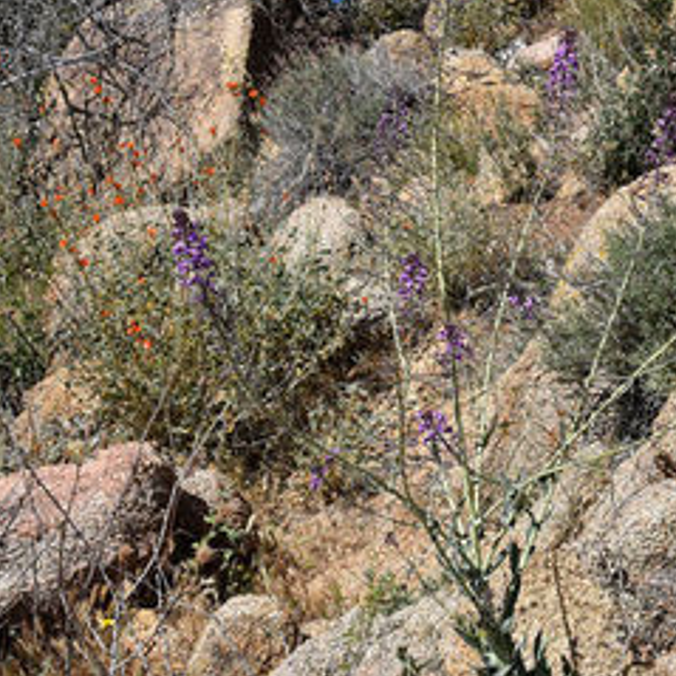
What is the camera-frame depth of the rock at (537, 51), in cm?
871.1
